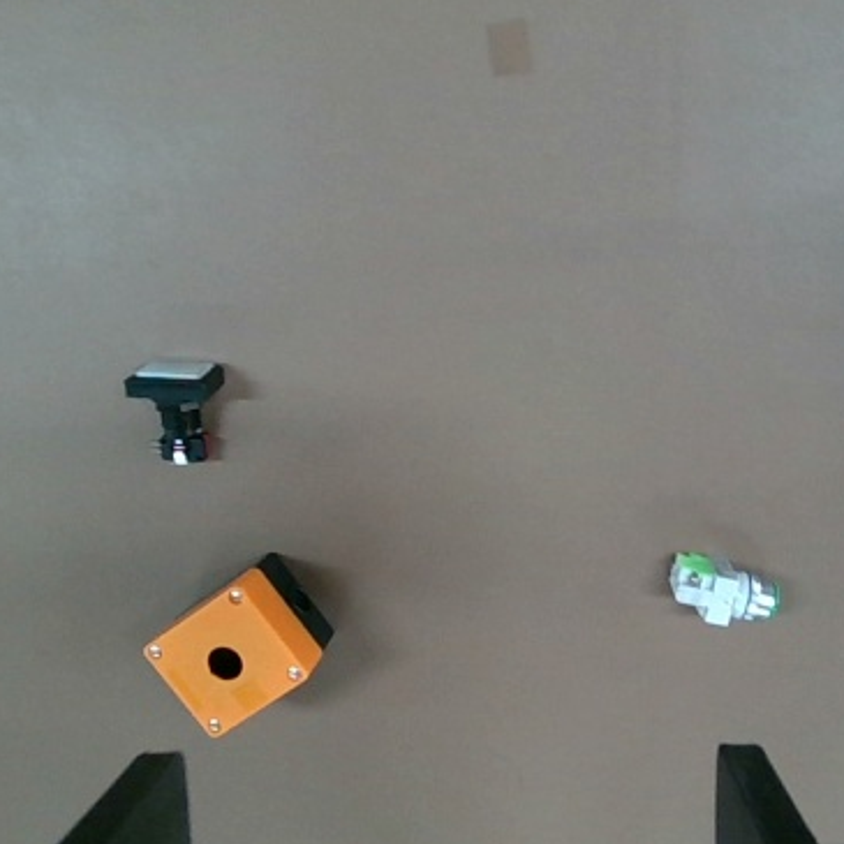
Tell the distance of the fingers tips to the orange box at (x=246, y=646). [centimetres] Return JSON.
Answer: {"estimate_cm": 39.8}
